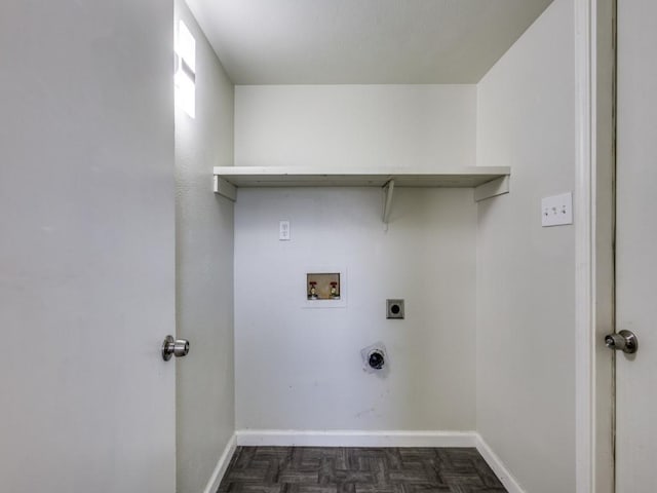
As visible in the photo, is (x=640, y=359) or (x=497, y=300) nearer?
(x=640, y=359)

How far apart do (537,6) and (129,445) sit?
1974 millimetres

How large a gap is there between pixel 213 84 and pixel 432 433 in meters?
2.32

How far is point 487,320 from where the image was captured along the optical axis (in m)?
1.75

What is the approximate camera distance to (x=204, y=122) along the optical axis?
1.42m

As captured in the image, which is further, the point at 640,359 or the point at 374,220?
the point at 374,220

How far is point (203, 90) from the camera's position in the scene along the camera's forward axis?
55.6 inches

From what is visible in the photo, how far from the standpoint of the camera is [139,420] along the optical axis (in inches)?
26.0

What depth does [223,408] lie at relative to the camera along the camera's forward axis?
5.43 ft

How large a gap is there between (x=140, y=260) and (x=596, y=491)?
142cm

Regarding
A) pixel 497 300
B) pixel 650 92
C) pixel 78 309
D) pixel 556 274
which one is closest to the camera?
pixel 78 309

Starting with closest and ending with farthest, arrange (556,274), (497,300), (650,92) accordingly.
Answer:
(650,92) < (556,274) < (497,300)

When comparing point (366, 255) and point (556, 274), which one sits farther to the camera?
point (366, 255)

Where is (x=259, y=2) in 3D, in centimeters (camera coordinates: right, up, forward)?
(-28, 99, 122)

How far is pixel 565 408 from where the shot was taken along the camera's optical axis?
3.75ft

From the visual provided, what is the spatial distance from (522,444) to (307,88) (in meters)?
2.21

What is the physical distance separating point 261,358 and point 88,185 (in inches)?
61.8

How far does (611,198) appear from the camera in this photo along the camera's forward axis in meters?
0.91

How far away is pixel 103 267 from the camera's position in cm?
55

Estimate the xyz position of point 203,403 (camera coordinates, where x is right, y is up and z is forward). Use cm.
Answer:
(-58, -72, 139)

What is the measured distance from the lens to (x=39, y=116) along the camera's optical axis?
43 centimetres

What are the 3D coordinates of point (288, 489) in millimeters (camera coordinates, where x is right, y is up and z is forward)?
(-199, -1225, 1521)

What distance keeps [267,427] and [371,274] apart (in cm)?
114
